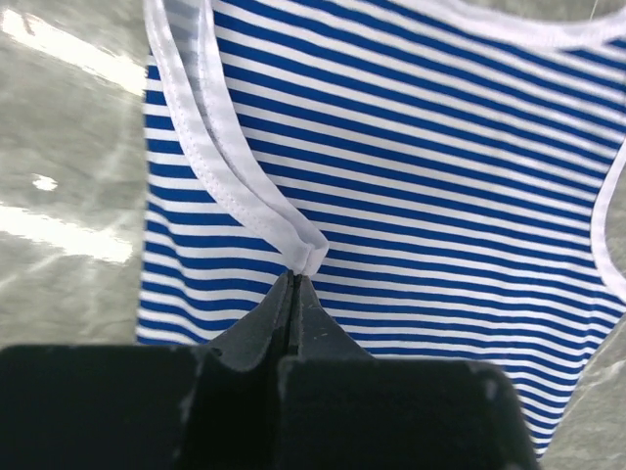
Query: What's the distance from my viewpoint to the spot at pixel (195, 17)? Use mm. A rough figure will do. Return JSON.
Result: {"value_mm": 156}
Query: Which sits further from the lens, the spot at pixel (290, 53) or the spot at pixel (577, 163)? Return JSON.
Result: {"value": "spot at pixel (577, 163)"}
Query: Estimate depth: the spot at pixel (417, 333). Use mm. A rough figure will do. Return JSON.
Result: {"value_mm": 237}
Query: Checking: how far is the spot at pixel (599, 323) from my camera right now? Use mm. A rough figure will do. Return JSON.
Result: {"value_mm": 271}
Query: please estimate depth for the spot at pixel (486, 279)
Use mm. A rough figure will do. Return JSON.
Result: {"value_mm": 237}
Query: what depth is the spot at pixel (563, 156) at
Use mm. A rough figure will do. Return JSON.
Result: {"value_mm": 224}
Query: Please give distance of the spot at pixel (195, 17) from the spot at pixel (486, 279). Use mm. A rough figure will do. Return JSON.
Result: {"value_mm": 212}
